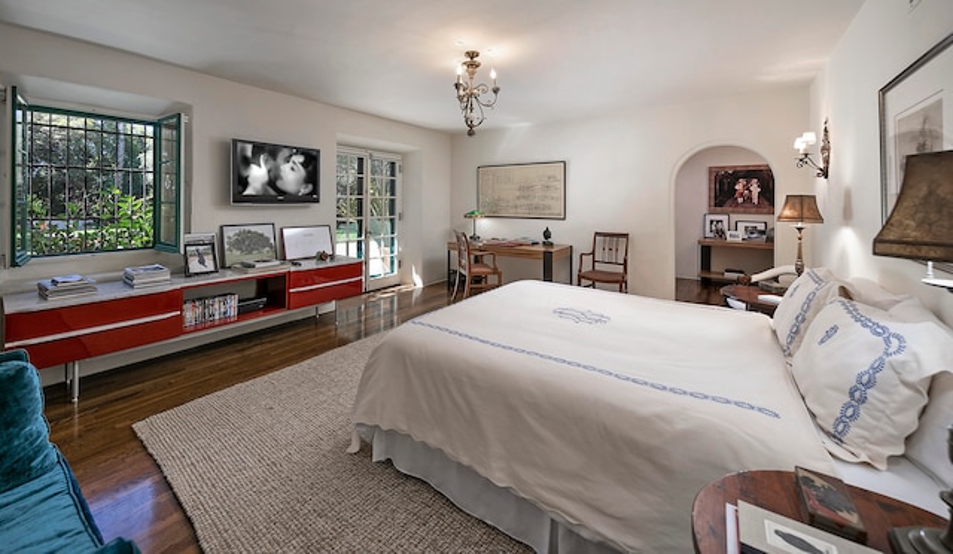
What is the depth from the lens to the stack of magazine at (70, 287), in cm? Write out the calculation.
Edges: (37, 290), (95, 282)
True size across the line of sight ≈ 38.9 cm
Size in pixels = sqrt((95 - 37)^2 + (290 - 282)^2) = 59 px
Focal length ≈ 420 px
Depth = focal length * true size / size in pixels = 420 * 38.9 / 59 = 276.9 cm
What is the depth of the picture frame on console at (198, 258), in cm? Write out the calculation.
Edges: (184, 259), (217, 259)
True size across the line of sight ≈ 28.7 cm
Size in pixels = 217 - 184 = 33 px
Depth = focal length * true size / size in pixels = 420 * 28.7 / 33 = 365.3 cm
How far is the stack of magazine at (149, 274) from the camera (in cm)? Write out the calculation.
Edges: (122, 279), (170, 273)
True size across the line of sight ≈ 36.8 cm
Size in pixels = sqrt((170 - 122)^2 + (279 - 273)^2) = 48 px
Depth = focal length * true size / size in pixels = 420 * 36.8 / 48 = 322.0 cm
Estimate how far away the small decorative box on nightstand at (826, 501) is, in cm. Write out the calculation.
Edges: (796, 467), (865, 544)
True size across the line of sight ≈ 21.2 cm
Size in pixels = sqrt((865 - 796)^2 + (544 - 467)^2) = 103 px
Depth = focal length * true size / size in pixels = 420 * 21.2 / 103 = 86.4 cm
